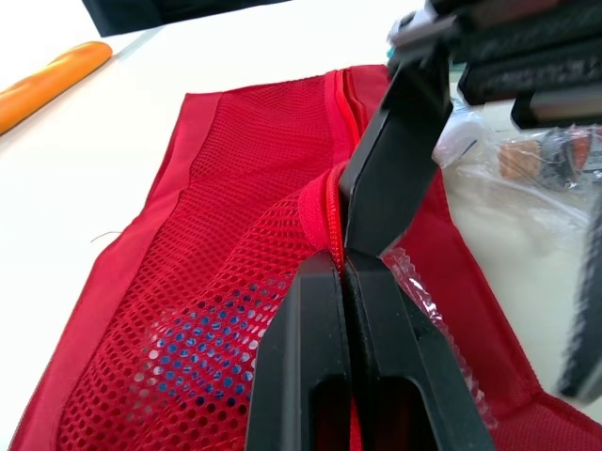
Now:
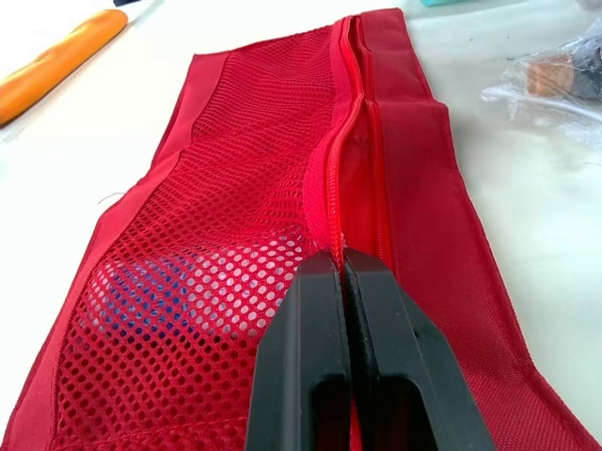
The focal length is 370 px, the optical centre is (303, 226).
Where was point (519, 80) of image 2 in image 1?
[492, 163]
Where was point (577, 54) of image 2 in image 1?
[543, 145]
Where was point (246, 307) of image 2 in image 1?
hidden
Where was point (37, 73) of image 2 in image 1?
[12, 101]
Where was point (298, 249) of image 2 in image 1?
hidden
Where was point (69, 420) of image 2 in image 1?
out of view
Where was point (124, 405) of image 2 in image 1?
out of view
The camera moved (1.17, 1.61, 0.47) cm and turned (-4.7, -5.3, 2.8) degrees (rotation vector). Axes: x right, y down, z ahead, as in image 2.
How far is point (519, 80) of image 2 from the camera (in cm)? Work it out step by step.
Match in image 1: (492, 163)
Lens distortion: small
Without the rotation = (492, 163) rotated by (4.7, 5.3, -2.8) degrees = (537, 116)
Disparity in y = 116 − 80 = 36 px
Pixels from centre = 116 − 226 = -110 px
Depth = (focal length × move down − pixels from centre × move ahead) / disparity = (370 × 1.61 − (-110) × 0.47) / 36 = (595.7 − (-51.7)) / 36 = 647.4 / 36 = 18.0 cm
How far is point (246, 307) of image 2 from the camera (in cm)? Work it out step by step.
Match in image 1: hidden, so can't triangulate
Depth ≈ 11.3 cm
